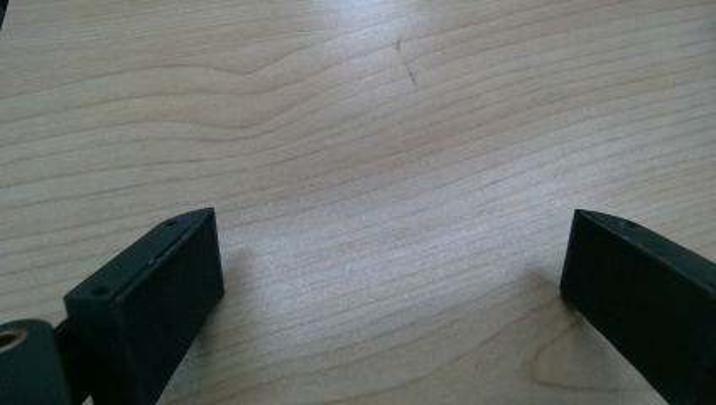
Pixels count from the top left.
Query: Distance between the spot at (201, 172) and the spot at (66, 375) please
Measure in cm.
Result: Roughly 7.3 cm.
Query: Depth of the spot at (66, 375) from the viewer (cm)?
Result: Roughly 5.1 cm.
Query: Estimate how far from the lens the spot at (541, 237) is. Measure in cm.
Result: Roughly 10.6 cm.
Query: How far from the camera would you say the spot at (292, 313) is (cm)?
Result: Roughly 9.6 cm.
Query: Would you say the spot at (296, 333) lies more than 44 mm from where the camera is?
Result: Yes.
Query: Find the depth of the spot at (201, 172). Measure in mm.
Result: Roughly 115 mm.
